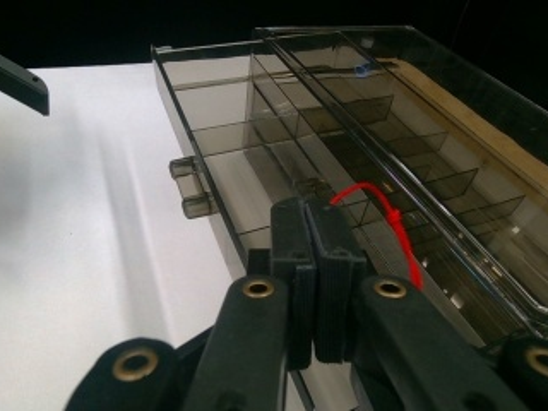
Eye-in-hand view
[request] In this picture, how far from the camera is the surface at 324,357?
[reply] 8.2 cm
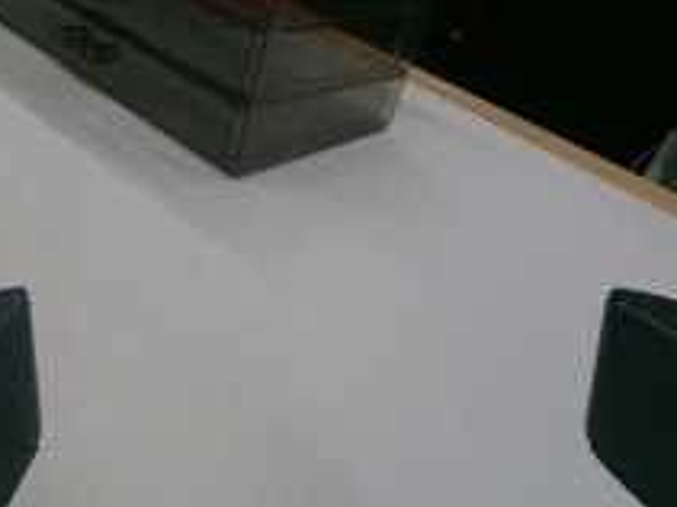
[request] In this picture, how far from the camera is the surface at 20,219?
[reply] 24.9 cm
